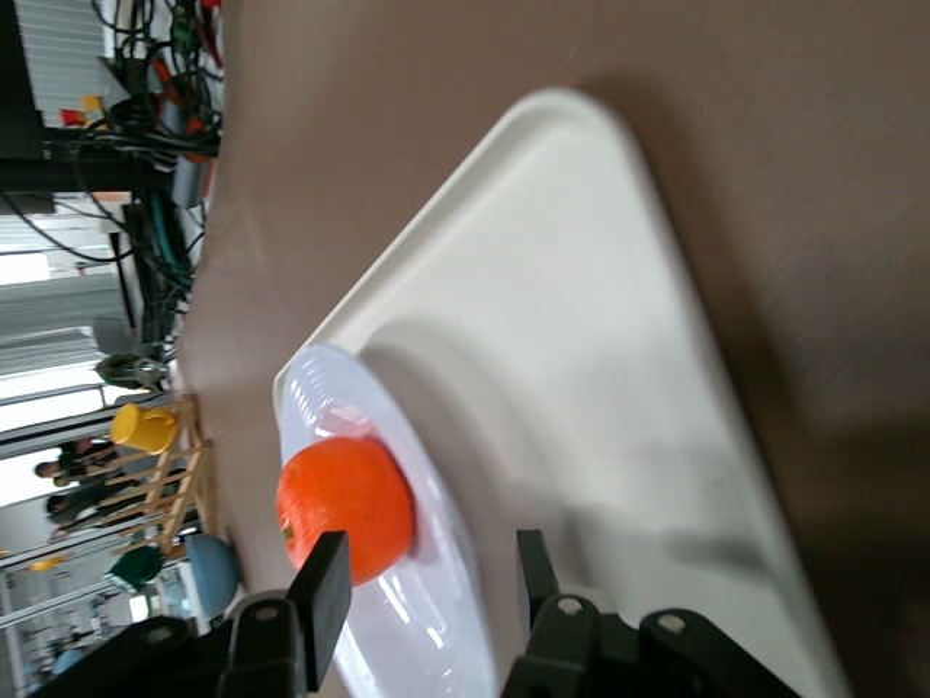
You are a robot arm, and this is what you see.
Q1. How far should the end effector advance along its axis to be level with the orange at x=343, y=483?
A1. 99 millimetres.

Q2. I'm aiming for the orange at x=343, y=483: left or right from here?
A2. Left.

